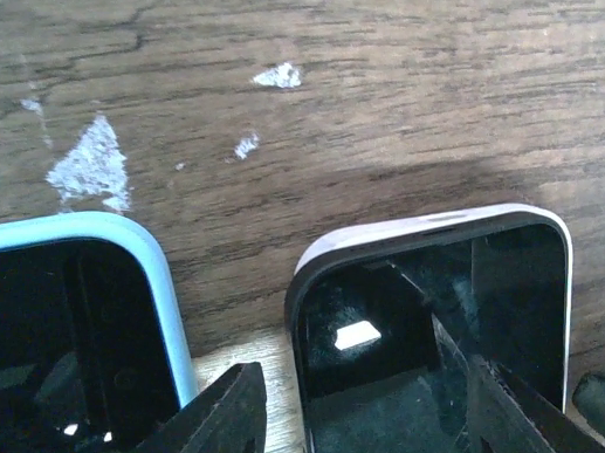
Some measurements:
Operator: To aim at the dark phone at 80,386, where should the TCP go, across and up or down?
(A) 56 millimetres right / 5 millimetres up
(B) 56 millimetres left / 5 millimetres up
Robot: B
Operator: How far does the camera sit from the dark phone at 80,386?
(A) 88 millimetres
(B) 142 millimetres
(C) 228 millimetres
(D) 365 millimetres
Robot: A
